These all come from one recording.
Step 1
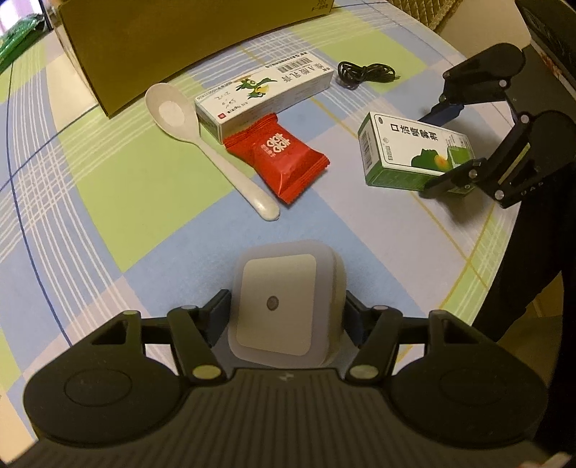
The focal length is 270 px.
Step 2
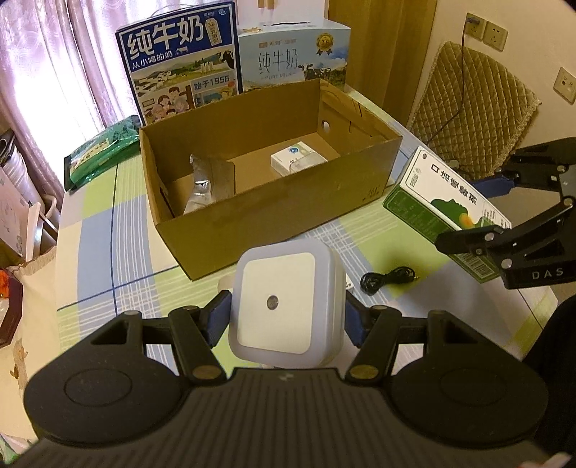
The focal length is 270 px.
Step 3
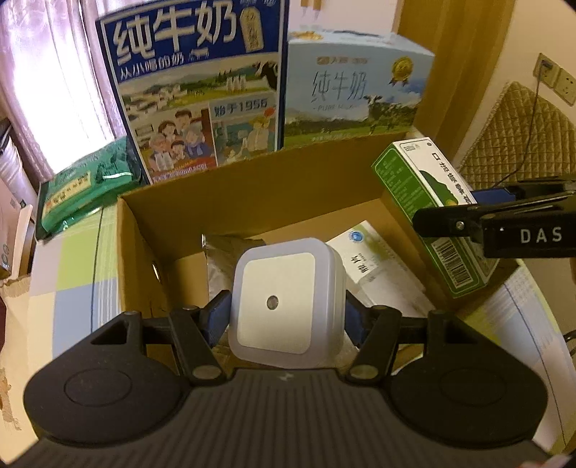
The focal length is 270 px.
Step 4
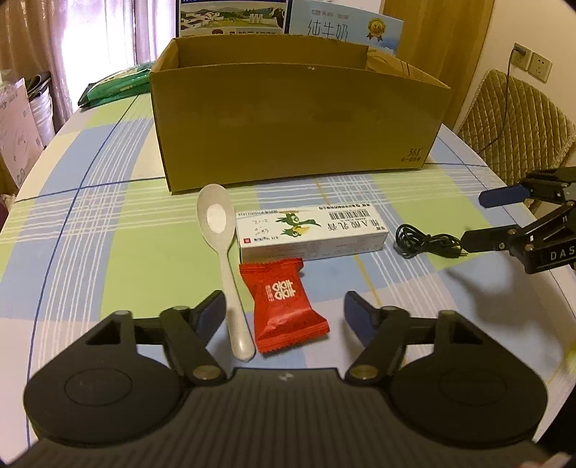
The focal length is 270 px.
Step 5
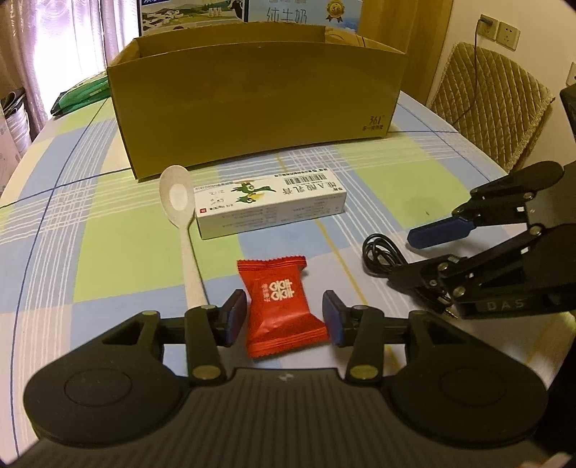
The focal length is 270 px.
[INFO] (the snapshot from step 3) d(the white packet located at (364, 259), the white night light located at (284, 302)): 20.5 centimeters
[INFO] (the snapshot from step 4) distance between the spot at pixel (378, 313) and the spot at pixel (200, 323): 7.3 centimeters
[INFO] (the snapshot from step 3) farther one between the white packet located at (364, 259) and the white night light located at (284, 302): the white packet
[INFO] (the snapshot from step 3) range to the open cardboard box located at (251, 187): 27.3 centimeters
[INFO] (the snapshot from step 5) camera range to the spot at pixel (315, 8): 43.9 centimeters
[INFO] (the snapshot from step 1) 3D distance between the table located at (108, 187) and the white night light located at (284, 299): 16.3 centimeters
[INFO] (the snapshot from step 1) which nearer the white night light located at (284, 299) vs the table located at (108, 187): the white night light
